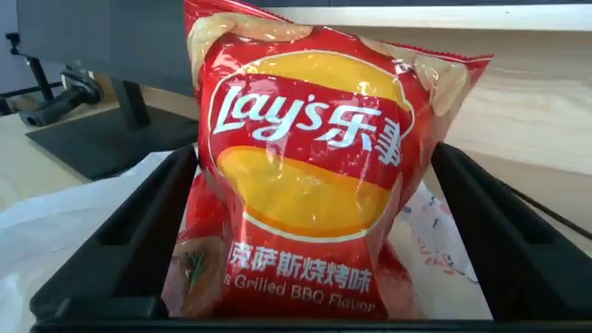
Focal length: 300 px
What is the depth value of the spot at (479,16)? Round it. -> 0.27 metres
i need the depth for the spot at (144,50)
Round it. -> 0.31 metres
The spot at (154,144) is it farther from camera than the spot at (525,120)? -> yes
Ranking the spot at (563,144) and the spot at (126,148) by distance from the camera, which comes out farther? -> the spot at (126,148)
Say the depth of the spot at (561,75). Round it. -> 0.32 metres
